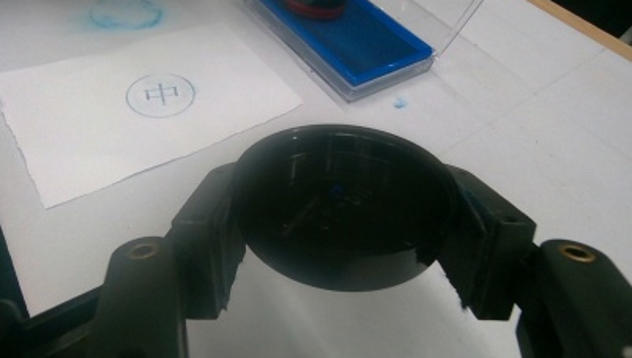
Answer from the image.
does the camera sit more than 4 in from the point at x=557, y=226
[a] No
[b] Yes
[b]
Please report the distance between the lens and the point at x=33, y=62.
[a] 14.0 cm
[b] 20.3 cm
[b]
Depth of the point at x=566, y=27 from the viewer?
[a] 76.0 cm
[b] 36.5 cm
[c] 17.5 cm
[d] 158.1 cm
[b]
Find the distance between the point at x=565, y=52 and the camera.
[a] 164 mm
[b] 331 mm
[b]
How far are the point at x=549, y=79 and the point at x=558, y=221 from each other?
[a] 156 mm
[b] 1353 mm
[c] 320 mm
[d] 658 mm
[a]
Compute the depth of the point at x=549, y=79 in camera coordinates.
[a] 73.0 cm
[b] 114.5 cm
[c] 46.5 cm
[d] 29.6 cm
[d]
